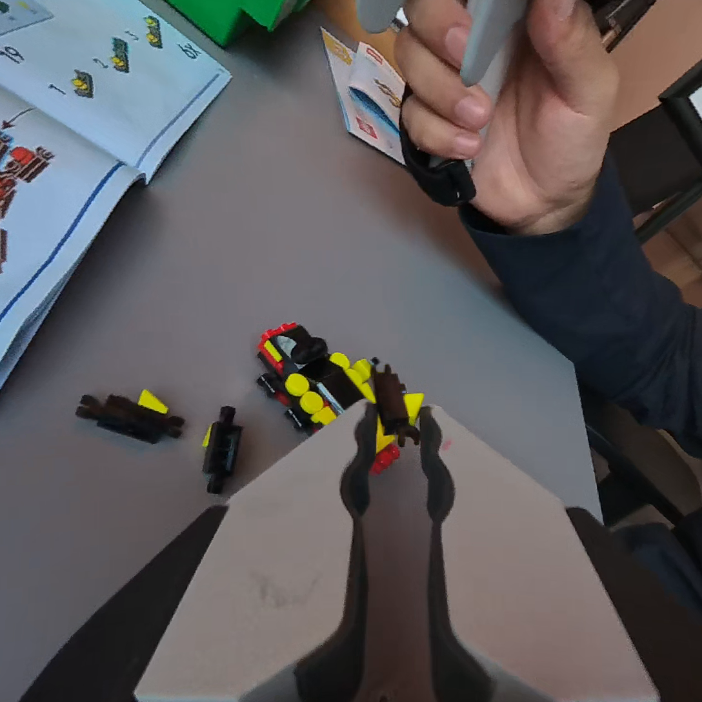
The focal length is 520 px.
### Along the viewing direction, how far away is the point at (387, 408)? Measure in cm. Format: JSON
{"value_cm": 14.2}

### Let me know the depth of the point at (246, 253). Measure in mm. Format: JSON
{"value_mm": 245}

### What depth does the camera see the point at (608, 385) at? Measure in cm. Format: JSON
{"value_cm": 42.3}

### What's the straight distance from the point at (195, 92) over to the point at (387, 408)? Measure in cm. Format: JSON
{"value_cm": 22.3}

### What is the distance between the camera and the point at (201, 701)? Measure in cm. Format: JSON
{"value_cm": 5.8}

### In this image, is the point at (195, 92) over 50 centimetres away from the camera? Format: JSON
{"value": false}

